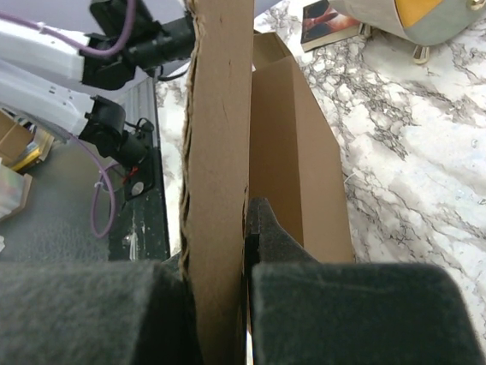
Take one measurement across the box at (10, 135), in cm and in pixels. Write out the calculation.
True size ≈ 11.5 cm
Endpoints: (10, 117), (10, 162)
Size in the image = 162 − 117 = 45 px
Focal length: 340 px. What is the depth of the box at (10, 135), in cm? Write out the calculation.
Depth = focal length × true size / size in the image = 340 × 11.5 / 45 = 86.9 cm
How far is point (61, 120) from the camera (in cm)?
56.2
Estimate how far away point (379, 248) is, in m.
0.40
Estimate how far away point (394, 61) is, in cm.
53.9
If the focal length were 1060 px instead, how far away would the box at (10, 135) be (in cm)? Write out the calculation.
Depth = focal length × true size / size in the image = 1060 × 11.5 / 45 = 270.9 cm
